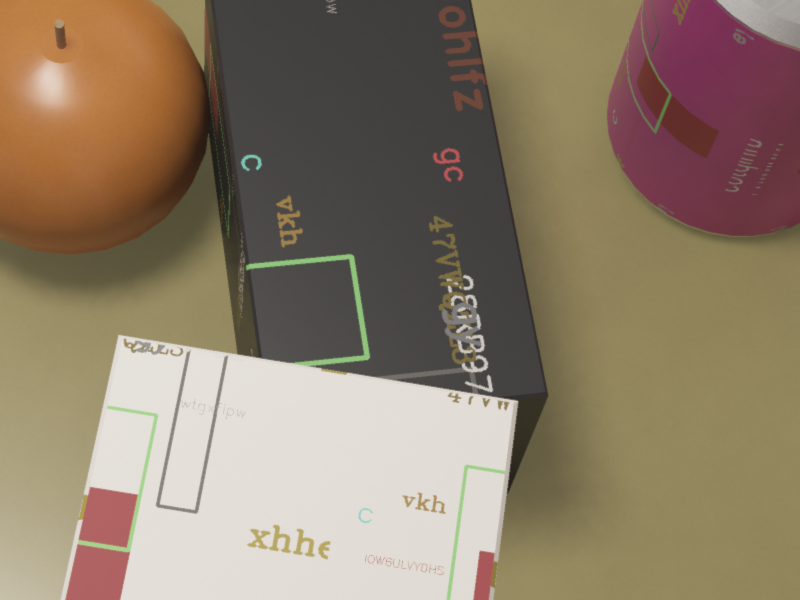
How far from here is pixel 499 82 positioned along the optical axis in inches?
24.51

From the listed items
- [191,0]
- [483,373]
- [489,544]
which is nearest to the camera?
[489,544]

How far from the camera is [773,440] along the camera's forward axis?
0.581m

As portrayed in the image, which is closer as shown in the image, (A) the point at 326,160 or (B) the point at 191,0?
(A) the point at 326,160

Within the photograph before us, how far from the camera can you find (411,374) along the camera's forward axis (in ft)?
1.641

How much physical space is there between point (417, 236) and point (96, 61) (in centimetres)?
9.6

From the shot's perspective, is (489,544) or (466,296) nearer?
(489,544)

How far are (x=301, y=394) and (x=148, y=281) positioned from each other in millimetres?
238

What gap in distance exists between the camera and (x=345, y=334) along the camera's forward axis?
1.650 feet

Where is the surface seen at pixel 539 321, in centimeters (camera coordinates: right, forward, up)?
(4.0, 59.0, -0.6)

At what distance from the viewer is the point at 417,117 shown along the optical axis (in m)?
0.531

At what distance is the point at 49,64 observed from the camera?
530mm

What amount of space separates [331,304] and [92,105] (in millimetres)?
84

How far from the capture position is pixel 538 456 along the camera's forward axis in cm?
57.2

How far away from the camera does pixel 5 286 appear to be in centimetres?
58.0

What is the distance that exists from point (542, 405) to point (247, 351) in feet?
0.265

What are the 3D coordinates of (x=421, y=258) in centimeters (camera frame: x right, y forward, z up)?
(0.5, 51.4, 1.0)
